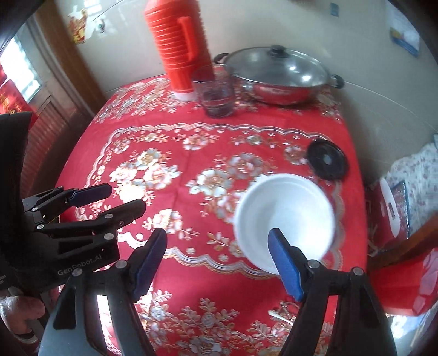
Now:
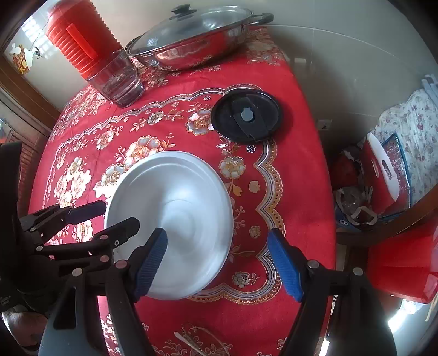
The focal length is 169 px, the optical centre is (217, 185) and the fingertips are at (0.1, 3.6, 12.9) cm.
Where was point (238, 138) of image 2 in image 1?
[322, 174]
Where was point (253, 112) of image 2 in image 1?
[331, 159]
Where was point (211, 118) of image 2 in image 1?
[303, 155]
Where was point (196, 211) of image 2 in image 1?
[301, 219]
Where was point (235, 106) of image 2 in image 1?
[318, 150]
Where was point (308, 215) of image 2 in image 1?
[356, 233]
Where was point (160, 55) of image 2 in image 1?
[261, 88]
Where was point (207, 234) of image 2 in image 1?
[313, 237]
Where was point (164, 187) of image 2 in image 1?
[280, 198]
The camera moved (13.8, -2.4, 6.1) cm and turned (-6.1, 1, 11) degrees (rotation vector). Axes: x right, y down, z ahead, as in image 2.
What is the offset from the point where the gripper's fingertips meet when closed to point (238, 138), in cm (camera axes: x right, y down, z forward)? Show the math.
Match in image 1: (322, 174)
Lens distortion: too large to triangulate
Estimated depth ≈ 17.2 cm
Right of the camera ≈ 2.2 cm
Down from the camera ≈ -5.0 cm
From the fingertips = (right, down, depth) - fingertips = (2.2, -5.0, 17.2) - (0.1, 3.6, 12.9) = (2.1, -8.6, 4.3) cm
Between the fingers? no
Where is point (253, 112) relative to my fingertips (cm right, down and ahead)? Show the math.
Match in image 1: (331, 159)
Lens distortion: too large to triangulate
Estimated depth ≈ 17.8 cm
Right of the camera ≈ 4.1 cm
Down from the camera ≈ -8.4 cm
From the fingertips = (right, down, depth) - fingertips = (4.1, -8.4, 17.8) - (0.1, 3.6, 12.9) = (4.0, -12.0, 4.9) cm
Between the fingers? no
